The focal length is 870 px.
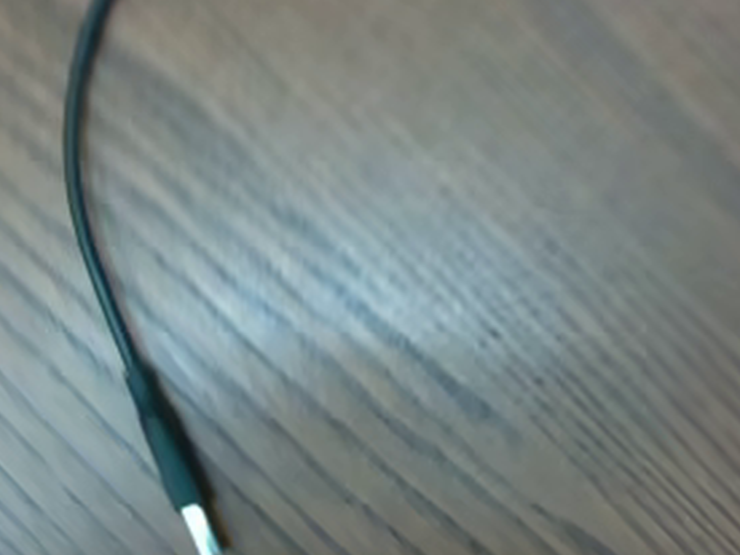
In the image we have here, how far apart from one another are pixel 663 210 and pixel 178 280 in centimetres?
12.5

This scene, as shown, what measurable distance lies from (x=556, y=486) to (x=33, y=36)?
0.587ft

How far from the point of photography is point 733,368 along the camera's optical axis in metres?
0.224

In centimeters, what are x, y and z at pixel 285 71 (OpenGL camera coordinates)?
(-2.3, 5.4, -22.9)

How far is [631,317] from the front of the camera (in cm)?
22.5

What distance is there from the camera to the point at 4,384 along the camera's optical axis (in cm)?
21.5

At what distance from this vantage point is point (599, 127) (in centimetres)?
23.1

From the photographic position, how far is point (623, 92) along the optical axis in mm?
232

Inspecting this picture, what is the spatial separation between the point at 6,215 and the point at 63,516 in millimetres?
79

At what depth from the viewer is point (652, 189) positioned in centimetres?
22.9

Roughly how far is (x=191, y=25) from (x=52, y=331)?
3.48 inches

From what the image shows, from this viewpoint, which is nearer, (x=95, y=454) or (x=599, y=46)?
(x=95, y=454)

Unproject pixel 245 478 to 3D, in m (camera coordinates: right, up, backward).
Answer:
(-0.031, -0.050, -0.215)

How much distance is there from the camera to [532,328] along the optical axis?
0.732 ft

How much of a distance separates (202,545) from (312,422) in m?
0.041

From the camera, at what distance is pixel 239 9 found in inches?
9.08

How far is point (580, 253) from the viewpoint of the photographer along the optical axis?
226 mm

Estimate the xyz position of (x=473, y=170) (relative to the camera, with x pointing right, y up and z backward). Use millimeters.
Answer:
(26, 28, -228)
